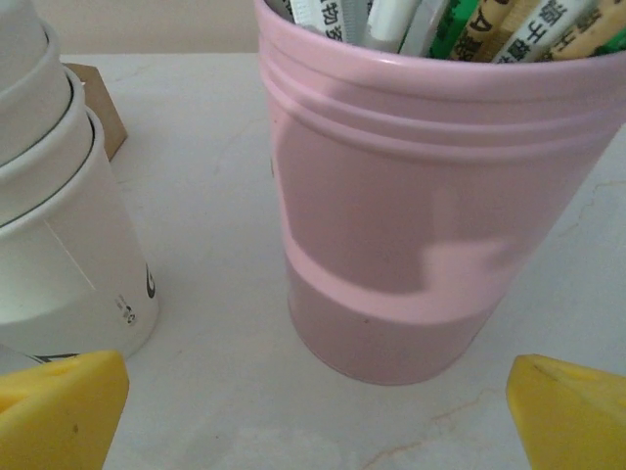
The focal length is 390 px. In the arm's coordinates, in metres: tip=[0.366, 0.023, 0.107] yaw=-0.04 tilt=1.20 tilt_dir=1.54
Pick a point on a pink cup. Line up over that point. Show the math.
Pink cup: pixel (426, 171)
Going straight down, the gripper lands at: (317, 460)
Gap right in the picture: about 0.026 m
Gap up in the picture: about 0.031 m
Picture right, in the arm's axes = (cos(yaw), sin(yaw)) = (cos(-0.04), sin(-0.04)) = (0.999, -0.040)
Picture up, in the arm's axes = (-sin(yaw), cos(yaw)) = (0.040, 0.999)
Move = gap right * picture right + gap up * picture up = 0.026 * (0.999, -0.040) + 0.031 * (0.040, 0.999) = (0.027, 0.030) m
New position = tip + move = (0.366, 0.023) + (0.027, 0.030) = (0.393, 0.053) m
Distance to move = sqrt(0.027^2 + 0.030^2) = 0.040 m
Lined up to begin with (within 0.02 m)? 0.040 >= 0.02, so no
